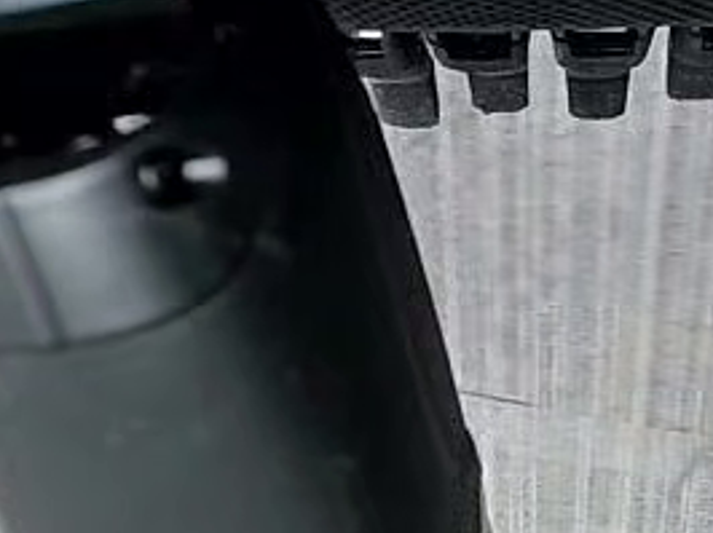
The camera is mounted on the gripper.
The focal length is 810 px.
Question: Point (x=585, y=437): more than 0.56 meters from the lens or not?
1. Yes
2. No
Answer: 1.

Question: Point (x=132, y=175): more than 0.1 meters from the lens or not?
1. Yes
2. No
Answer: 2.

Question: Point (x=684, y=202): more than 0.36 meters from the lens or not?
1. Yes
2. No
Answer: 1.

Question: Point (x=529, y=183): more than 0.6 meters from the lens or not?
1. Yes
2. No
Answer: 1.

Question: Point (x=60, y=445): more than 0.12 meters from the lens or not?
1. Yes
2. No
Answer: 2.

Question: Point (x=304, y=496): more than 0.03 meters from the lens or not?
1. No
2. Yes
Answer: 2.

